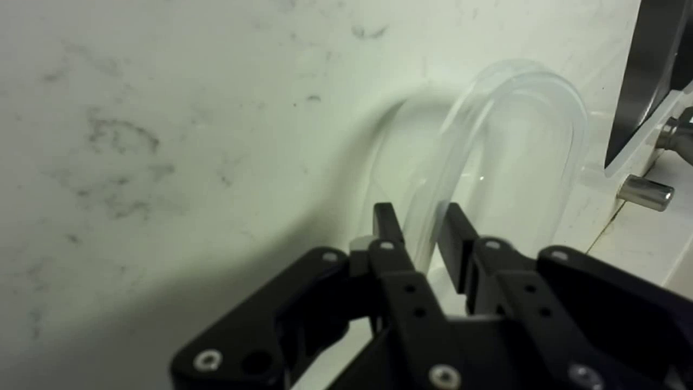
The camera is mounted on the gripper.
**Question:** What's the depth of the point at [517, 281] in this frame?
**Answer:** 0.101 m from the camera.

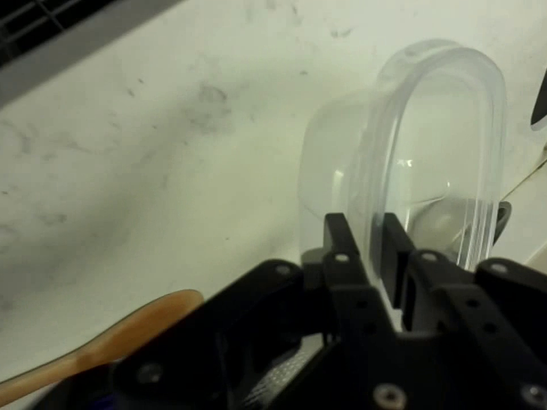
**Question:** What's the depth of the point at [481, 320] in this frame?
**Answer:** 0.090 m from the camera.

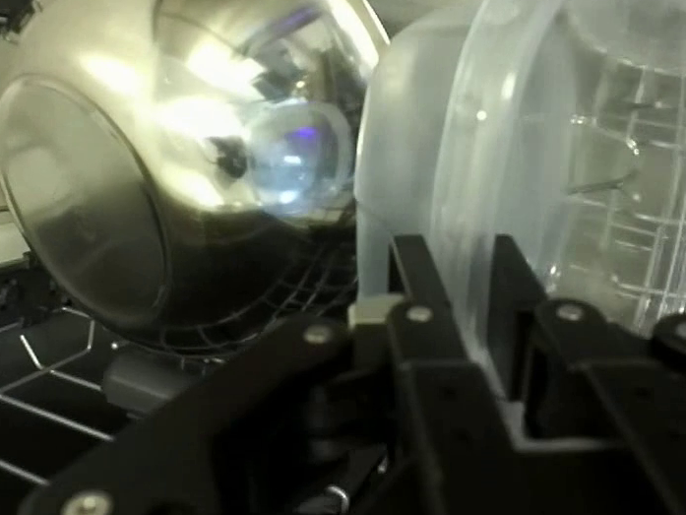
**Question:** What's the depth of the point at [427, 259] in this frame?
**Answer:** 0.155 m from the camera.

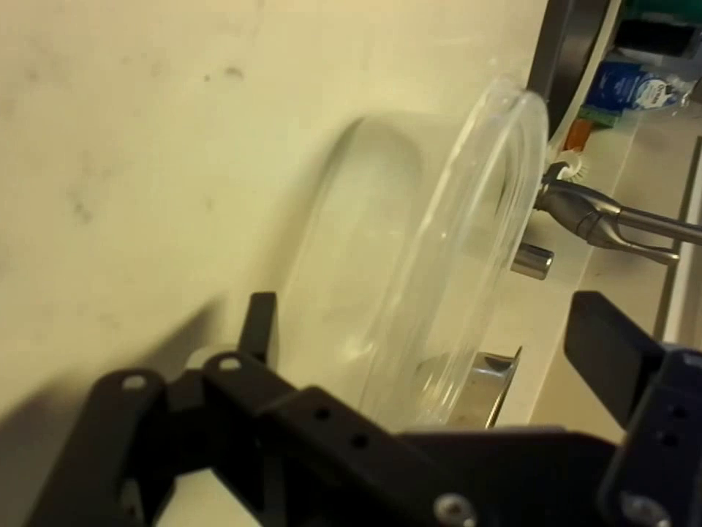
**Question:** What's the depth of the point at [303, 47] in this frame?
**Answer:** 0.155 m from the camera.

